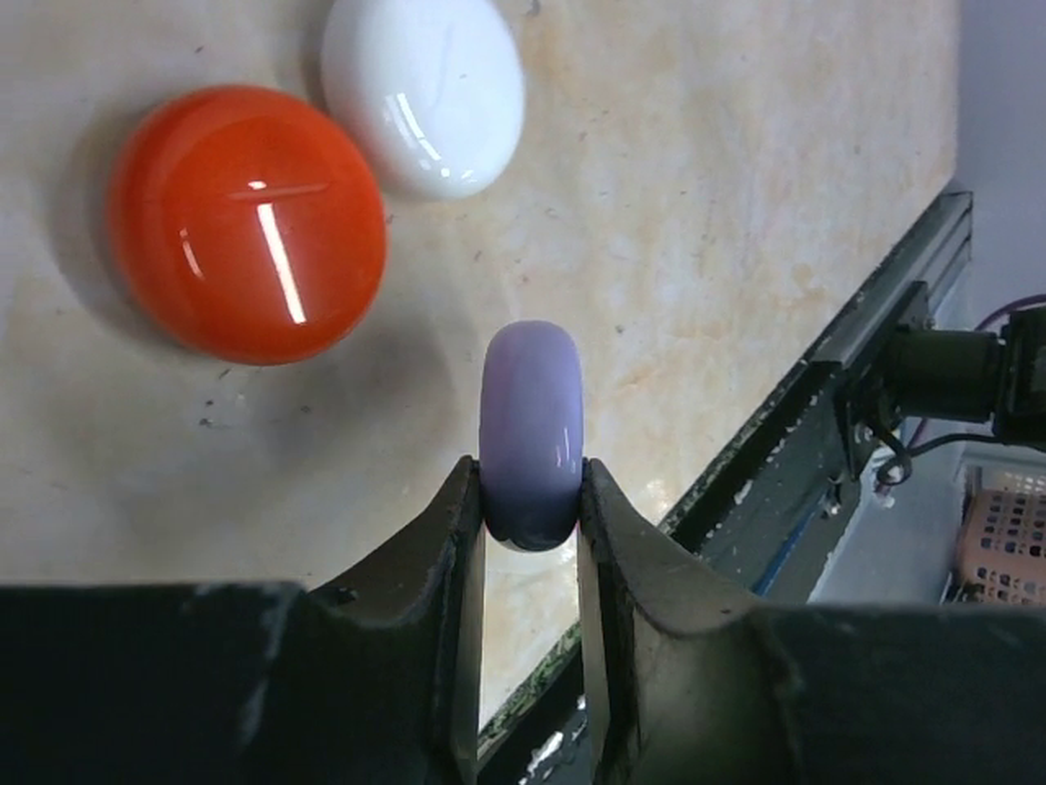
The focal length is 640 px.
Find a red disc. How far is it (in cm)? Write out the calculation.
Location: (245, 223)
Endpoints: (107, 225), (384, 225)
Span in pixels = 384 - 107 = 277 px
Real span ≈ 4.8 cm
Distance = focal length * real span / span in pixels = 640 * 4.8 / 277 = 11.1 cm
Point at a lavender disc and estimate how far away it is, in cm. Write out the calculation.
Location: (531, 417)
Endpoints: (531, 321), (531, 551)
Span in pixels = 551 - 321 = 230 px
Real span ≈ 4.5 cm
Distance = focal length * real span / span in pixels = 640 * 4.5 / 230 = 12.5 cm
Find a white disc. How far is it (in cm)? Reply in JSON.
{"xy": [422, 95], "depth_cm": 12.9}
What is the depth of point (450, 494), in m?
0.112
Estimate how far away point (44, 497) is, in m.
0.106
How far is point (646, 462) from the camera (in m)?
0.245
